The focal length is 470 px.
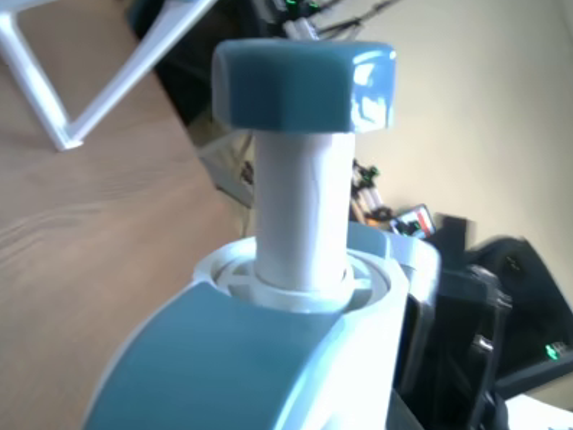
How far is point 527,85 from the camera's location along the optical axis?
11.657ft

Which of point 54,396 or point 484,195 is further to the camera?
point 484,195

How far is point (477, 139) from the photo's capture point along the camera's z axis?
3682 millimetres

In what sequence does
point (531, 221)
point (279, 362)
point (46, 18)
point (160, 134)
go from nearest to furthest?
point (279, 362) < point (46, 18) < point (160, 134) < point (531, 221)

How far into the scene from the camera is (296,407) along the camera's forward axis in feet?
0.18

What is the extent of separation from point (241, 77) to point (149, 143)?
28.23 inches

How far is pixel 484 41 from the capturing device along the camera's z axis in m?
3.49

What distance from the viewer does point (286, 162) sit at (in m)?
0.06

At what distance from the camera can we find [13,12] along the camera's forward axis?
19.21 inches

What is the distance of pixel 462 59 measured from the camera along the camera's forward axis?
3.54 m

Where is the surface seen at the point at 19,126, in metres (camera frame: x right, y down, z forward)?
(-0.276, -0.092, 0.478)

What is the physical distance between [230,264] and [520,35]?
4.01 m

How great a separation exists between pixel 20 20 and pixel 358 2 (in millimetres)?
3016

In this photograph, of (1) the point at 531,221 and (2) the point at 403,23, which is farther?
(1) the point at 531,221

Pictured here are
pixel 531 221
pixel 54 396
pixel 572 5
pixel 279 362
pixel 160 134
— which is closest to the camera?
pixel 279 362

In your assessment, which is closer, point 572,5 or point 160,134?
point 160,134

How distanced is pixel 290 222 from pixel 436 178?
12.860 feet

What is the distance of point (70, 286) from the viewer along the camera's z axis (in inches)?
17.73

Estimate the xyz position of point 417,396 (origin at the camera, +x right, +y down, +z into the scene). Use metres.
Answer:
(0.058, 0.081, 0.206)

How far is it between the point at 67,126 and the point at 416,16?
137.10 inches

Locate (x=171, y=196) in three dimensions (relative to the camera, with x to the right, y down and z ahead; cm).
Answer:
(-18.2, -2.8, 73.4)

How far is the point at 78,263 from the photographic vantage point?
0.47 metres

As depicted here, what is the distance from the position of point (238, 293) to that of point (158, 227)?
2.012 ft
